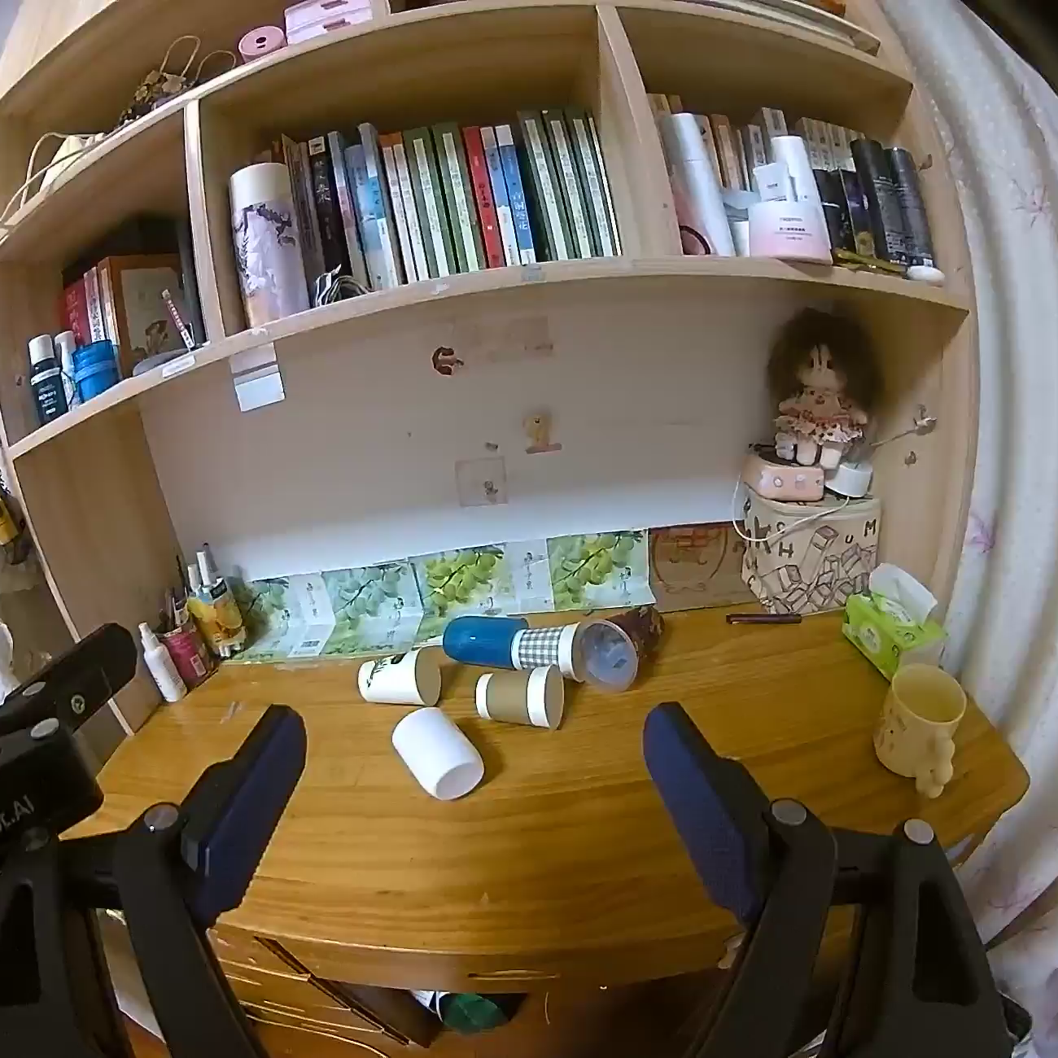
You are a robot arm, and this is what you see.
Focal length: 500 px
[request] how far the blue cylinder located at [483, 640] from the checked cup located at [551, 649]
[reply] 3.7 inches
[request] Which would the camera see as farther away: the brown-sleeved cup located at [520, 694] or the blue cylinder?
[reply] the blue cylinder
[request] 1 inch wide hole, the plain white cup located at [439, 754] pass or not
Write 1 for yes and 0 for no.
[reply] 0
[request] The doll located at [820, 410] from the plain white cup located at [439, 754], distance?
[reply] 25.1 inches
